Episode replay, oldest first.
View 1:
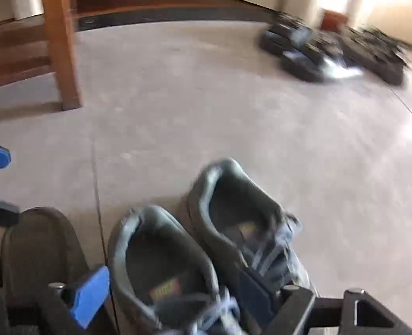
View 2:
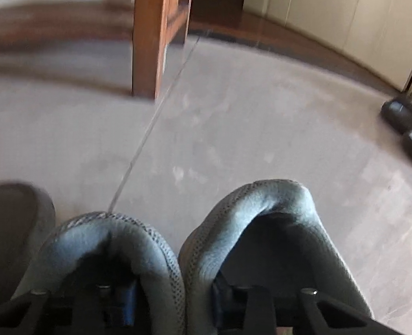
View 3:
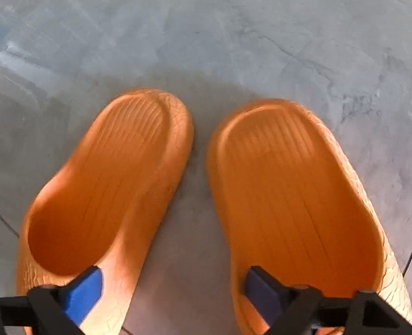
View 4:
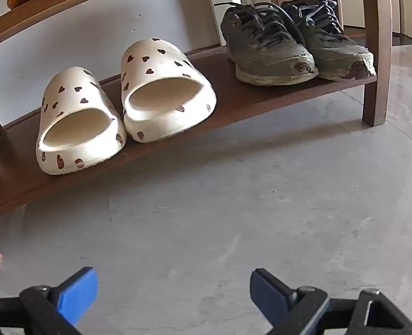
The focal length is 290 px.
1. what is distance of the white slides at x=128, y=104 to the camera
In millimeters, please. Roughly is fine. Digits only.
327
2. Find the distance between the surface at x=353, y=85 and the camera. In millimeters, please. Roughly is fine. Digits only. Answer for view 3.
215
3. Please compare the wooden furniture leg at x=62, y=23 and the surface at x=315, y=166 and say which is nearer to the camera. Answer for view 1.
wooden furniture leg at x=62, y=23
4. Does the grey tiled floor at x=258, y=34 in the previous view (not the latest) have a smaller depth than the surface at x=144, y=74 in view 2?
Yes.
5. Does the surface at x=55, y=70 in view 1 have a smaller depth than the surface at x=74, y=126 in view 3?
No.
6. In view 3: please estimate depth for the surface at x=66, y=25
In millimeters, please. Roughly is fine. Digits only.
330
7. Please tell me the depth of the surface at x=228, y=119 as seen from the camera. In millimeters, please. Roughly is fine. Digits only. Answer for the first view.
515
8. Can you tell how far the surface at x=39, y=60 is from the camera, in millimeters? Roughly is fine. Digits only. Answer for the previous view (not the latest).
326
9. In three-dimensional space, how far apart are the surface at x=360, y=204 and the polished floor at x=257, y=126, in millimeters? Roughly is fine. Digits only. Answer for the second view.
187
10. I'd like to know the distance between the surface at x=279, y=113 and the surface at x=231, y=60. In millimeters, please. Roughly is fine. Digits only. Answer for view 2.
217
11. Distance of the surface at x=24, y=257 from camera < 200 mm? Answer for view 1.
No.
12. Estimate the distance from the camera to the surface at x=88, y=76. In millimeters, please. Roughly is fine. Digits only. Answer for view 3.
290
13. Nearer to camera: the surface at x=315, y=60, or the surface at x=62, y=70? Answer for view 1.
surface at x=62, y=70
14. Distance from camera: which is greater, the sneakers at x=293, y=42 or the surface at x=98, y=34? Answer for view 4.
surface at x=98, y=34
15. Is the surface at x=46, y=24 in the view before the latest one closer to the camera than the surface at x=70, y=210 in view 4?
Yes.
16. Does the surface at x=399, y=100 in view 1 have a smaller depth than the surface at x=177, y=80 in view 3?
No.
